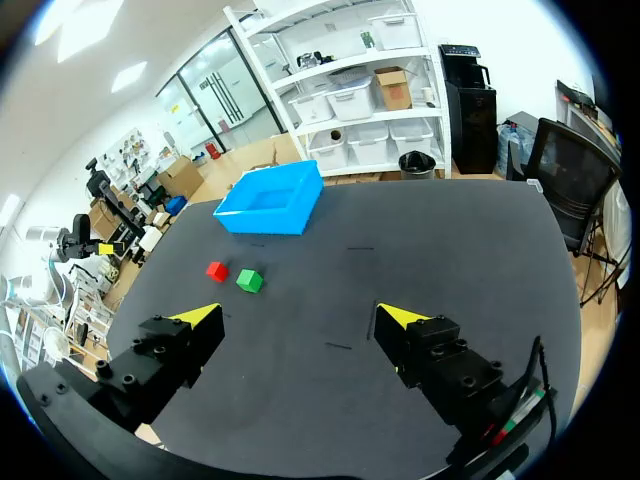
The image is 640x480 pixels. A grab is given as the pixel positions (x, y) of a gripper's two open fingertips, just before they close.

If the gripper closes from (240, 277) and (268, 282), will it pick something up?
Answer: Yes

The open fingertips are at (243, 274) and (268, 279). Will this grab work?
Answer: Yes

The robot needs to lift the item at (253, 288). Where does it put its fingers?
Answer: [[244, 299], [258, 267]]

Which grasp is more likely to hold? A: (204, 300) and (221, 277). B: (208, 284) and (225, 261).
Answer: B

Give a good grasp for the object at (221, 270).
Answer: [[211, 283], [227, 263]]

